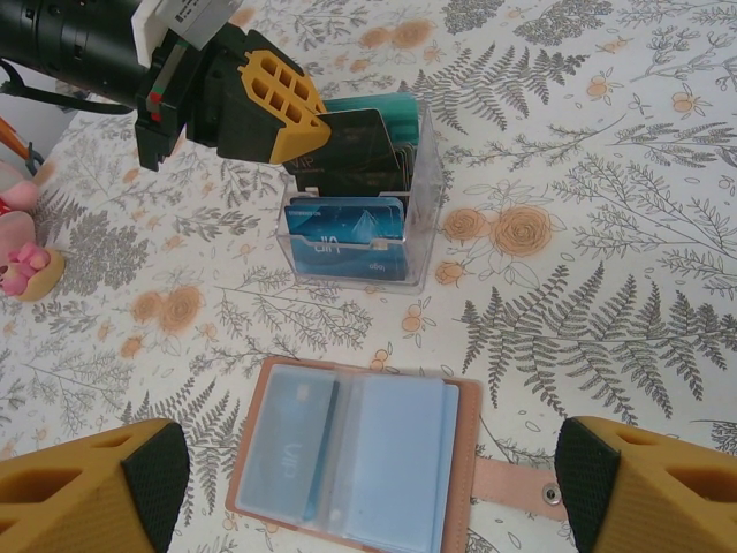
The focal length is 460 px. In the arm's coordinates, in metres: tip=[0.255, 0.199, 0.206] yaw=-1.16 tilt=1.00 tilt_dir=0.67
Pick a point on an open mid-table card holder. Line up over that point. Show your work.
Open mid-table card holder: pixel (466, 455)
Spot straight below the gripper: (502, 488)
Gap right in the image ≈ -0.017 m
Gap up in the image ≈ 0.018 m
Image right, in the arm's axes = (cos(yaw), sin(yaw)) = (cos(-1.16), sin(-1.16)) = (0.399, -0.917)
Image up, in the arm's axes = (-sin(yaw), cos(yaw)) = (0.917, 0.399)
Move = gap right × image right + gap up × image up = -0.017 × (0.399, -0.917) + 0.018 × (0.917, 0.399) = (0.010, 0.023) m
Target = tip + move = (0.255, 0.199) + (0.010, 0.023) = (0.265, 0.222) m
Length of the move = √(0.010² + 0.023²) = 0.025 m
Lined up before the move (within 0.02 m)? 0.025 ≥ 0.02, so no
